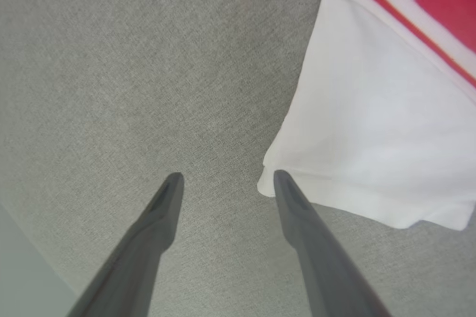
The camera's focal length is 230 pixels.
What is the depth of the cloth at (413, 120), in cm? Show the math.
True size ≈ 11.9 cm
Endpoints: (388, 224), (438, 24)
Size in pixels = √((438 − 388)² + (224 − 24)²) = 206 px
Distance from the camera = focal length × true size ÷ size in pixels = 230 × 11.9 ÷ 206 = 13.3 cm
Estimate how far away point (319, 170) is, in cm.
15.0
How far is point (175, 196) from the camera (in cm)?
9.4
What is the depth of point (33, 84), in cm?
19.0
